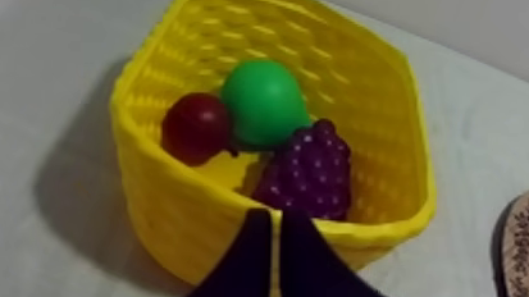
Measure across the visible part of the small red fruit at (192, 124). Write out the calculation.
Actual size: about 4.5 cm
Edges: (178, 101), (212, 155)
Size in pixels = sqrt((212 - 178)^2 + (155 - 101)^2) = 64 px
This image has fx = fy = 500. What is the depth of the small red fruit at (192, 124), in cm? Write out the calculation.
Depth = focal length * actual size / size in pixels = 500 * 4.5 / 64 = 35.2 cm
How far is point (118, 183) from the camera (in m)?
0.329
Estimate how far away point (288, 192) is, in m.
0.299
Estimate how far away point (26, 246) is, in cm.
27.1
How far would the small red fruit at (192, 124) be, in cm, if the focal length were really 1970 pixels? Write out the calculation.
Depth = focal length * actual size / size in pixels = 1970 * 4.5 / 64 = 138.5 cm
